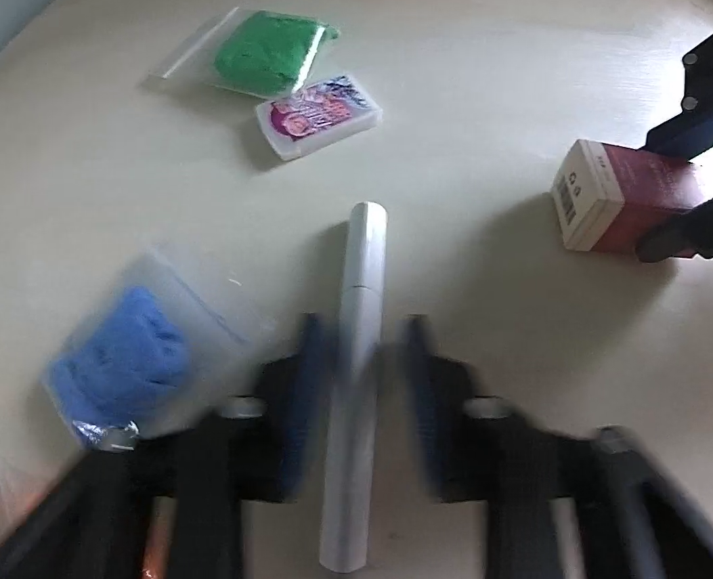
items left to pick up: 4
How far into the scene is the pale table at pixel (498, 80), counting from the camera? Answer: around 16.5 centimetres
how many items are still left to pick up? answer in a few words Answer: 4 items
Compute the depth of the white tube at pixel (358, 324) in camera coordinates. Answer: around 12.2 centimetres
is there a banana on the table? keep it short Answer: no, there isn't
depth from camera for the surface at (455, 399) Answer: around 7.8 centimetres
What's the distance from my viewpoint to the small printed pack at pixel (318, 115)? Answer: around 15.1 centimetres
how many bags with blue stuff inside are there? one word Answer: one
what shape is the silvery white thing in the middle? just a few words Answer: a long thin cylinder
